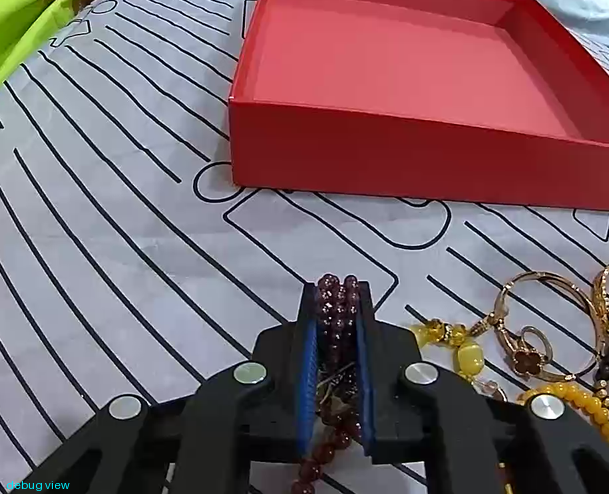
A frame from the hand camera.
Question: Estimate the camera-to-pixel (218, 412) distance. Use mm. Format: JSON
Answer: {"answer_mm": 68}

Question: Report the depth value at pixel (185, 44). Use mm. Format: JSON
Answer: {"answer_mm": 251}

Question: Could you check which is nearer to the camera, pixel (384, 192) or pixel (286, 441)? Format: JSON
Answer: {"answer": "pixel (286, 441)"}

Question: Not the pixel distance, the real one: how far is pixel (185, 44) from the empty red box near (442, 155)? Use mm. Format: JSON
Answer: {"answer_mm": 196}

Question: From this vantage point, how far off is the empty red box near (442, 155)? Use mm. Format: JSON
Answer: {"answer_mm": 164}

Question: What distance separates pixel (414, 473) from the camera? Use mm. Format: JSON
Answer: {"answer_mm": 126}

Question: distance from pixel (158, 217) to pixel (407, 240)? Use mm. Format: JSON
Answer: {"answer_mm": 111}

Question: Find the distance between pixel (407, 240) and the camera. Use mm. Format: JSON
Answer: {"answer_mm": 179}

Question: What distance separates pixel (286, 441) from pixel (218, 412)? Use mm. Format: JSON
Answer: {"answer_mm": 13}

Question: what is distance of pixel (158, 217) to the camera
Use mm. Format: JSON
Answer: {"answer_mm": 173}

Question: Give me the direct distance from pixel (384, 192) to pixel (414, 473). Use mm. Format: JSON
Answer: {"answer_mm": 122}

